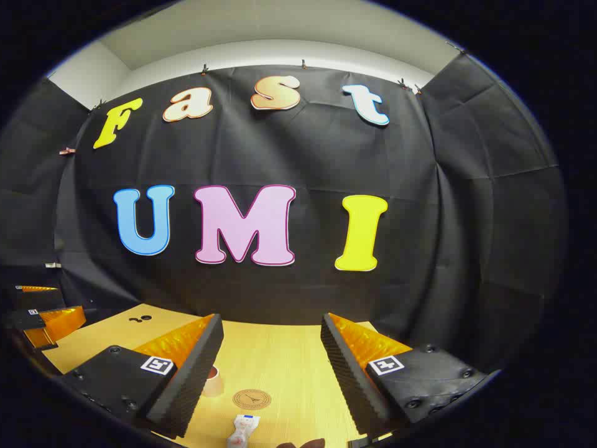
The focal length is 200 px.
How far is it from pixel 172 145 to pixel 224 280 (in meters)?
0.648

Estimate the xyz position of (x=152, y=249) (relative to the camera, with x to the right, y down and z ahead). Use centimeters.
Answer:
(-57.4, 11.4, 63.1)

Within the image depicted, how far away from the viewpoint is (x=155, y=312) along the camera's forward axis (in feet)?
2.179

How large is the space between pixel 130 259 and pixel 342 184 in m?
0.950

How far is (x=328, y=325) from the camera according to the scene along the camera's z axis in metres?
0.124

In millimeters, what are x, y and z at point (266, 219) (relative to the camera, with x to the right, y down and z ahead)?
(-110, -16, 686)

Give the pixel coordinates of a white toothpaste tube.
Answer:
[243, 431]

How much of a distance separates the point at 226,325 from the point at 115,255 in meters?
0.631

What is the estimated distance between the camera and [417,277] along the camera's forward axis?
0.769 m

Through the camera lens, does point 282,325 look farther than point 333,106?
Yes

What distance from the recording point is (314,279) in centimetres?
74.3

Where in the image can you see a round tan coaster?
(252, 399)

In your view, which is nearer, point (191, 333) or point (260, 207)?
point (191, 333)

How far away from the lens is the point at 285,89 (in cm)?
64.7

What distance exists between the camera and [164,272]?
67.1 cm

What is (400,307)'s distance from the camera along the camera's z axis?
779 mm

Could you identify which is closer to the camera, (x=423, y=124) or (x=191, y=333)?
(x=191, y=333)

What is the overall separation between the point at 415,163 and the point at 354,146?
293 millimetres

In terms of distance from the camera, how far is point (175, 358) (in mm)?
66
